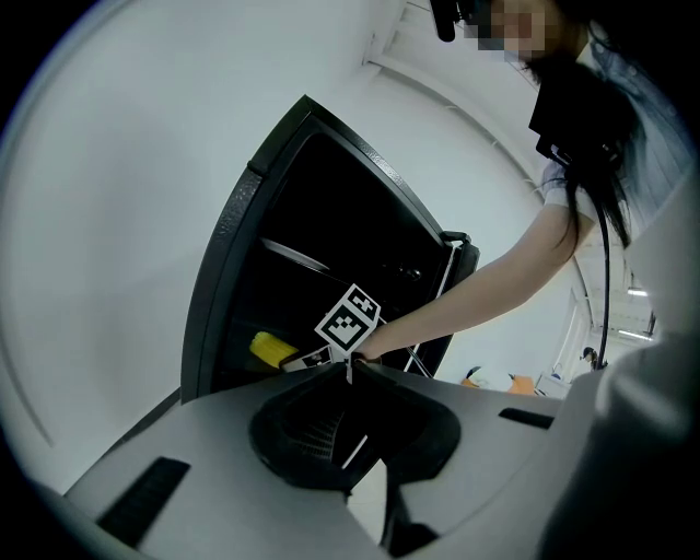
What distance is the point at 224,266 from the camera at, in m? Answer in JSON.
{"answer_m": 0.125}
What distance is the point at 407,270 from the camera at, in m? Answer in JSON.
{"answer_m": 0.339}
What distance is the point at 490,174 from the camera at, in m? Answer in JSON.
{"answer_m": 0.988}
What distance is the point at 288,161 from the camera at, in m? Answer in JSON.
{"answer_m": 0.135}
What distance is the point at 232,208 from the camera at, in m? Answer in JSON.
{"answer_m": 0.118}
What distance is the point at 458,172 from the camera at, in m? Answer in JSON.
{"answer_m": 0.855}
